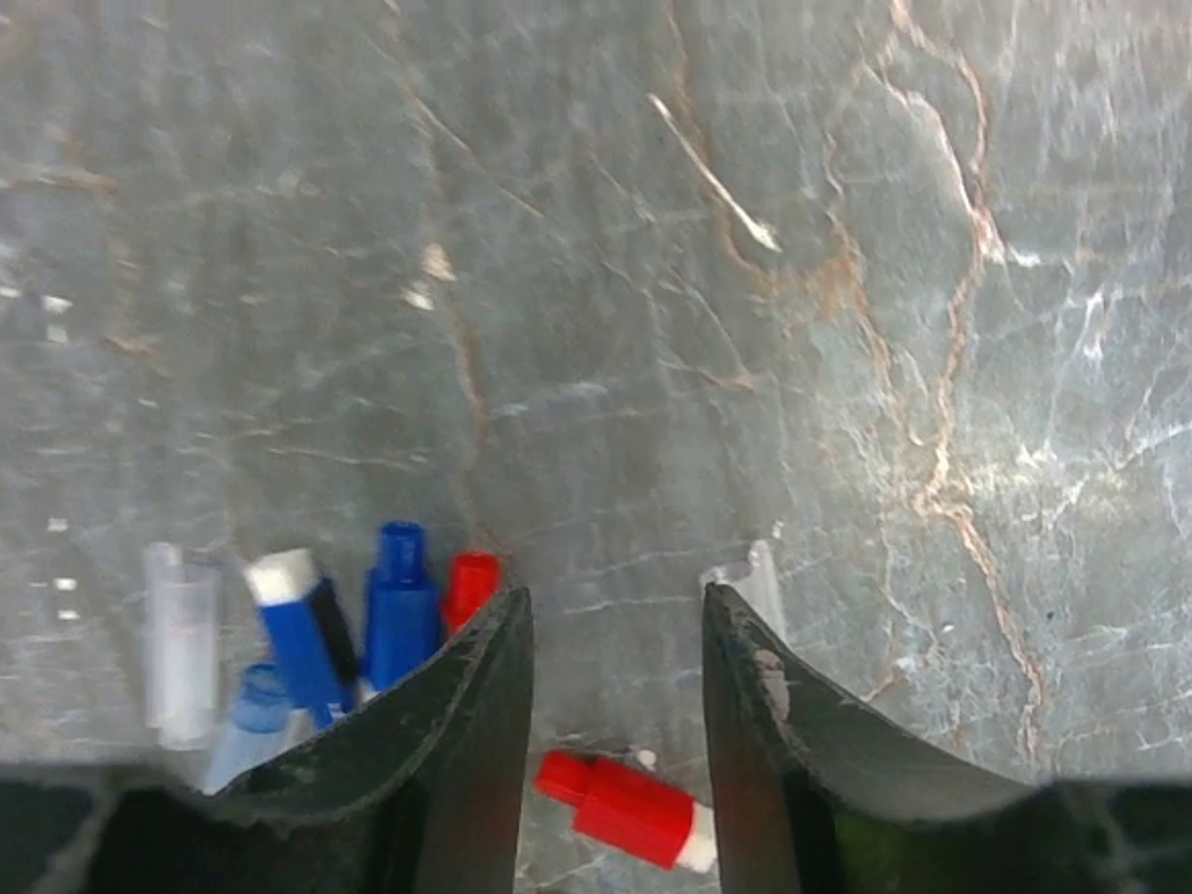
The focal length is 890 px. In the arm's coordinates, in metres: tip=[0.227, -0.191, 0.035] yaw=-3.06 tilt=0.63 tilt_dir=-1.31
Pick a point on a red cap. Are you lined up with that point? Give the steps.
Red cap: pixel (634, 810)
Spot straight below the gripper: (636, 548)
Offset right in the image ≈ 0.001 m
Offset up in the image ≈ -0.054 m
Image right, in the arm's axes = (cos(yaw), sin(yaw)) = (cos(-3.06), sin(-3.06)) = (-0.997, -0.082)
Image up, in the arm's axes = (-sin(yaw), cos(yaw)) = (0.082, -0.997)
Move = offset right × image right + offset up × image up = 0.001 × (-0.997, -0.082) + (-0.054) × (0.082, -0.997) = (-0.005, 0.054) m
Goal = tip + move = (0.227, -0.191) + (-0.005, 0.054) = (0.222, -0.137) m
Distance to move = √((-0.005)² + 0.054²) = 0.054 m
Lined up (within 0.02 m)? 0.054 ≥ 0.02, so no
